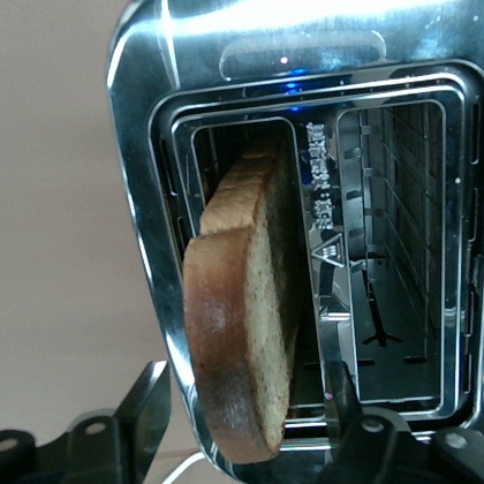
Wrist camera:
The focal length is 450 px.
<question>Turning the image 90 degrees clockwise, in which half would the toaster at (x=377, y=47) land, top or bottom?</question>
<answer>bottom</answer>
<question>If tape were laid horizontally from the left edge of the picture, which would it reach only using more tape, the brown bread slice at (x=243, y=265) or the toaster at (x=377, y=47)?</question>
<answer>the toaster</answer>
